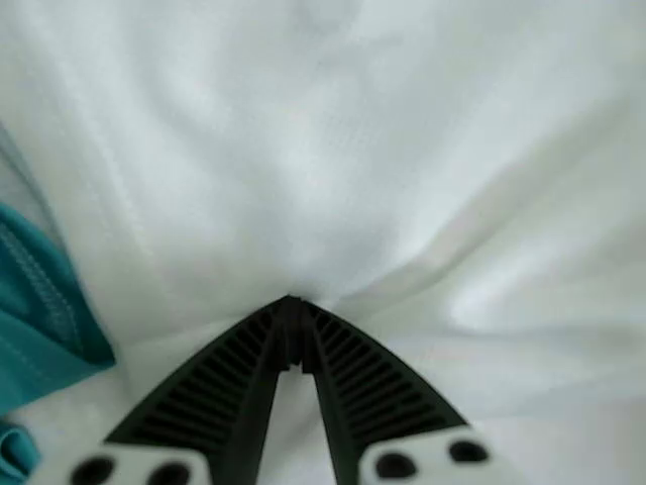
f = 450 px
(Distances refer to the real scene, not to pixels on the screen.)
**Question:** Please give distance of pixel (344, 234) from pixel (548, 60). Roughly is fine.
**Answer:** approximately 6 cm

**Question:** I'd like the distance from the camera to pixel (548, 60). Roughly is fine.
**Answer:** approximately 10 cm

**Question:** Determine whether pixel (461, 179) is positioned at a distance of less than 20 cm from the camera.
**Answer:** yes

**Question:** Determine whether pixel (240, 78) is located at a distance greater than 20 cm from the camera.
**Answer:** no

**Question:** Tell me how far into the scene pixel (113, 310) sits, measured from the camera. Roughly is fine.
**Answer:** approximately 12 cm

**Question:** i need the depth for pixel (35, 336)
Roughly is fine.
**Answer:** approximately 11 cm

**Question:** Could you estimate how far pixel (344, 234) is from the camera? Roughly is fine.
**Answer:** approximately 11 cm

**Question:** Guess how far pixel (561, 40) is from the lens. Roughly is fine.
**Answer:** approximately 10 cm

